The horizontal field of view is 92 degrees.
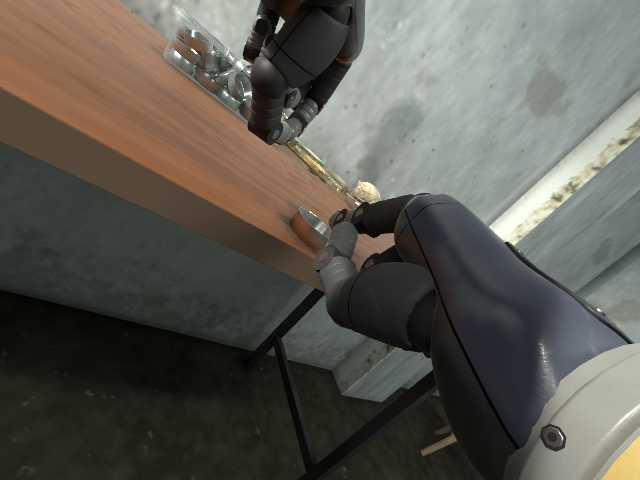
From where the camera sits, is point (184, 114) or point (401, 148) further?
point (401, 148)

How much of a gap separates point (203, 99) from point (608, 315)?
8.071 ft

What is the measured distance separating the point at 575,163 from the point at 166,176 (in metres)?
1.48

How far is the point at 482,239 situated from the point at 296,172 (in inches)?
15.60

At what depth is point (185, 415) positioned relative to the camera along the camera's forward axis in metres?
0.88

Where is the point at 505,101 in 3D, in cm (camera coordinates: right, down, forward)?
(57.9, -43.2, 97.0)

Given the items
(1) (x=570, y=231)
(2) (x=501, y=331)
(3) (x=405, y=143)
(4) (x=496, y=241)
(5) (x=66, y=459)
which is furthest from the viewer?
(1) (x=570, y=231)

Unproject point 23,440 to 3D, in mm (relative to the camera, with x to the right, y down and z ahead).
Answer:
(-585, 395, 613)

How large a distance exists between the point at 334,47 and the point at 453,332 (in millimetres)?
155

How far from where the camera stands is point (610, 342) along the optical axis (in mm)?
66

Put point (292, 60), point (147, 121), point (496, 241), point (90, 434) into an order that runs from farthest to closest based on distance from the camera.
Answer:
point (90, 434) → point (147, 121) → point (292, 60) → point (496, 241)

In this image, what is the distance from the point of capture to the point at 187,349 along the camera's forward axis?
1048 mm

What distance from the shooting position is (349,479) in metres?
1.11

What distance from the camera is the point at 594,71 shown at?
1.02m

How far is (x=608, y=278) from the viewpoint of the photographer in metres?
1.93

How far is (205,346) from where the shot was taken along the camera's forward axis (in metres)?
1.11

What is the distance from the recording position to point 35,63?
0.506ft

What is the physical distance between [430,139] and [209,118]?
79.6cm

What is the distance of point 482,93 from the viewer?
0.93m

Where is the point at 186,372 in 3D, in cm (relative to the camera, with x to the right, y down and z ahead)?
(-42.1, 41.7, 98.0)

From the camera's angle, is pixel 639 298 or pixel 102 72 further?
pixel 639 298

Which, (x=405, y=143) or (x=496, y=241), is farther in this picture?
(x=405, y=143)

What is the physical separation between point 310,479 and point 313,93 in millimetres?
904
